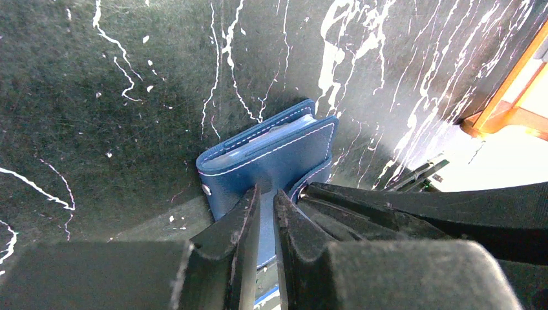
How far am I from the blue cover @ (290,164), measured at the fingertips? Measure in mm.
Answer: 20 mm
